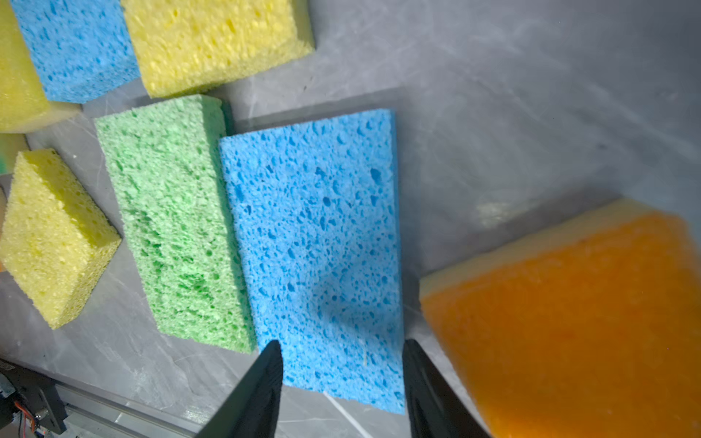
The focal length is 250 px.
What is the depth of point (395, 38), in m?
0.087
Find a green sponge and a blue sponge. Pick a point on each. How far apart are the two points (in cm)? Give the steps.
Green sponge: pixel (159, 142), depth ≈ 10.9 cm
Blue sponge: pixel (310, 177), depth ≈ 9.6 cm
Difference across the image ≈ 7.0 cm
Depth difference = 10.9 - 9.6 = 1.3 cm
Straight-line distance = √(difference across the image² + depth difference²) = √(7.0² + 1.3²) = 7.1 cm
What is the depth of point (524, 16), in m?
0.075
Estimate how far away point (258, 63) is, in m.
0.099
